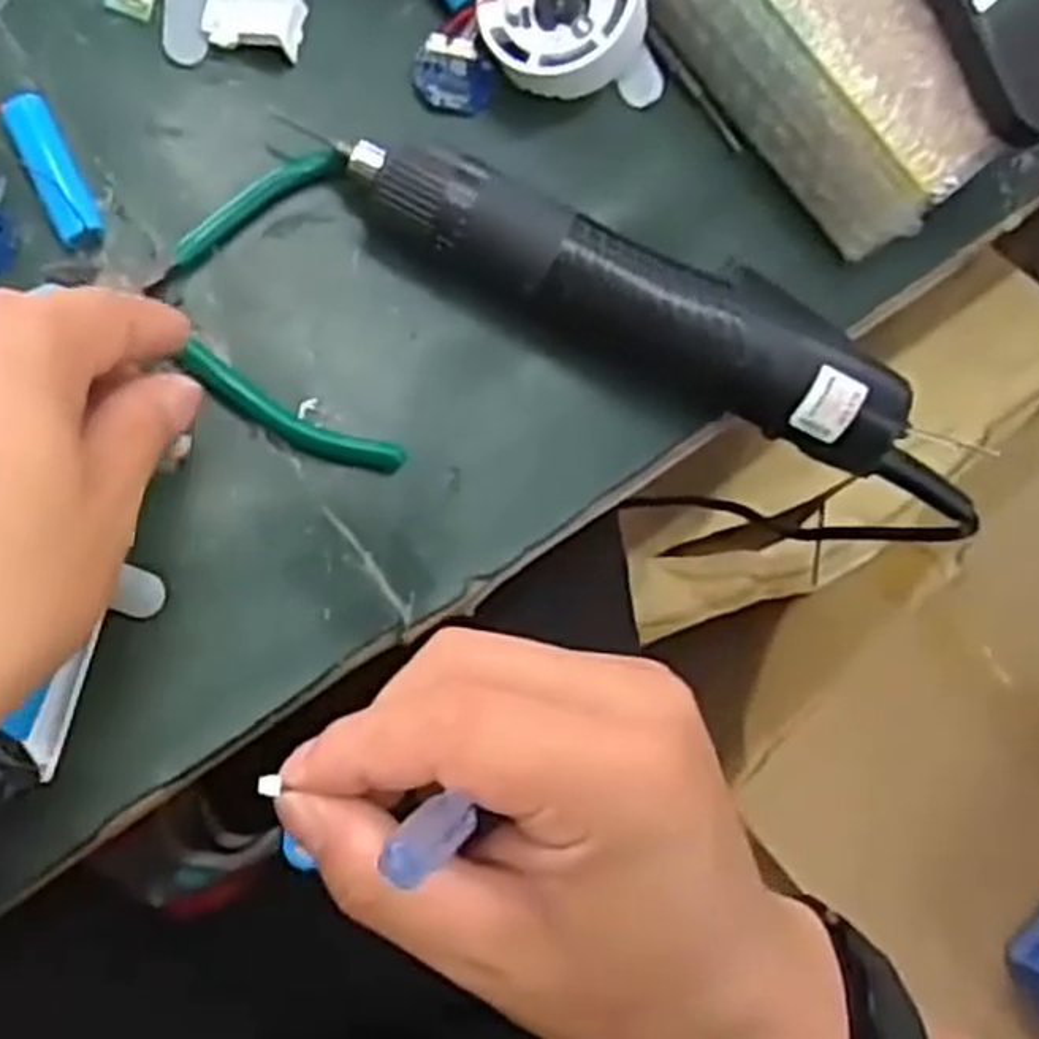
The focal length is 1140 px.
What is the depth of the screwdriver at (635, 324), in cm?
38.4
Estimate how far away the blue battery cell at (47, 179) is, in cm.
37.6
